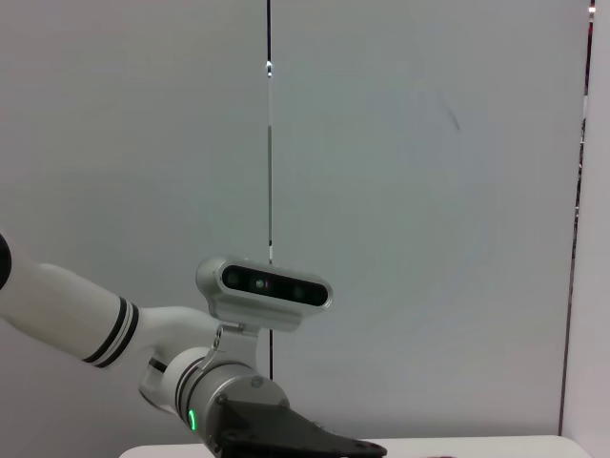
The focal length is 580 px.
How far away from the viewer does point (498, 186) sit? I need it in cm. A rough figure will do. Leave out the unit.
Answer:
72
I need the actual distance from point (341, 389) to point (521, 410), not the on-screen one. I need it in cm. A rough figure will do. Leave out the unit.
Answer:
24
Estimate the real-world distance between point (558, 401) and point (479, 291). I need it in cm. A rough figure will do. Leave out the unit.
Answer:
19
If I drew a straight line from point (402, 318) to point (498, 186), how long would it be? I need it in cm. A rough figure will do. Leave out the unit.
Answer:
20
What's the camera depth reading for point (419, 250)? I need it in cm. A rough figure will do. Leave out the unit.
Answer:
73
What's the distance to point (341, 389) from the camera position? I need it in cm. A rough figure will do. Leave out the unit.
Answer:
75
